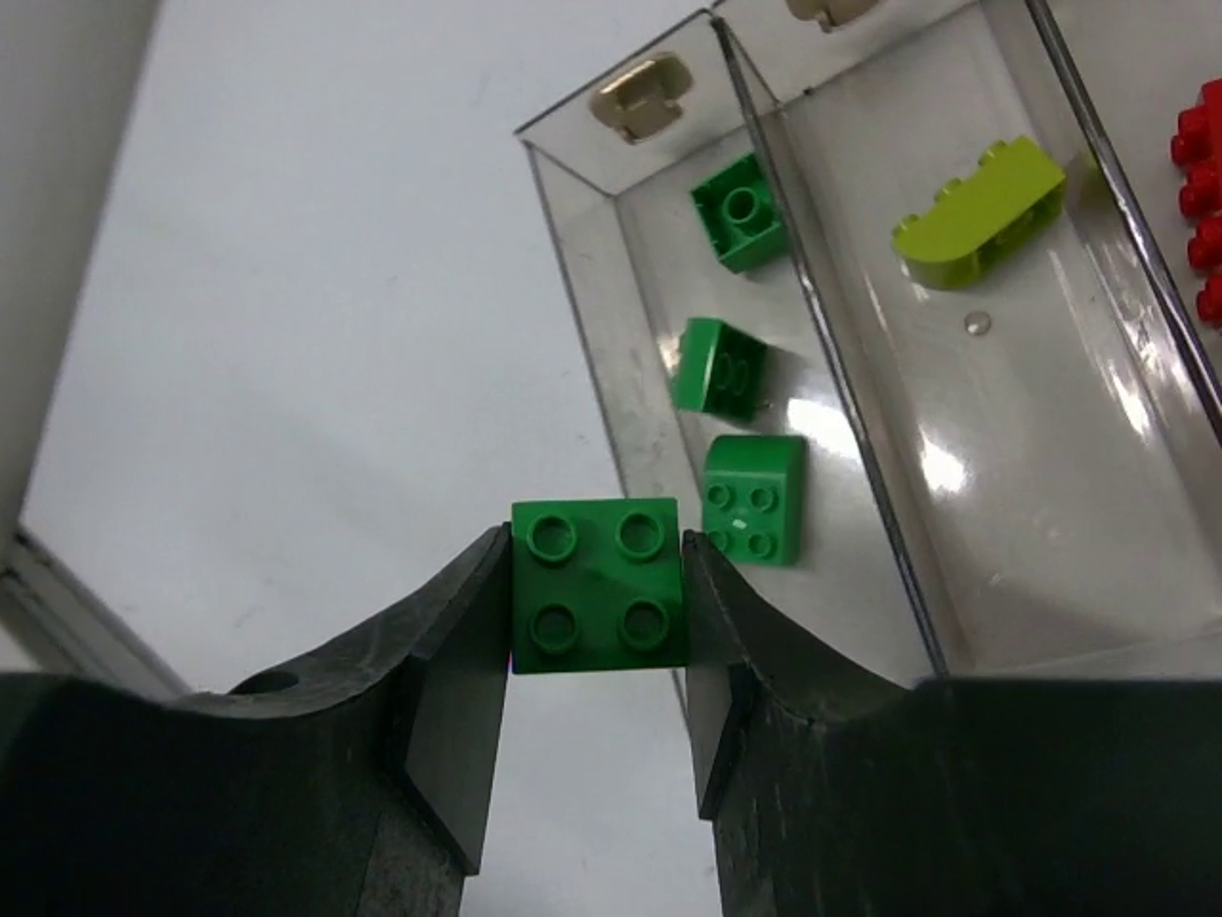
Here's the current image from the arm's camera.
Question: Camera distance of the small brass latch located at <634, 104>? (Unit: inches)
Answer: about 10.6 in

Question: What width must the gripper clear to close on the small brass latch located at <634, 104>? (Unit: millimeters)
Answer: about 35 mm

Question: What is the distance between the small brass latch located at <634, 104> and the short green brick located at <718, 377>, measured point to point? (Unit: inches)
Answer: about 4.1 in

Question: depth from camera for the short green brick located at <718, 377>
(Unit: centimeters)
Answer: about 25.5 cm

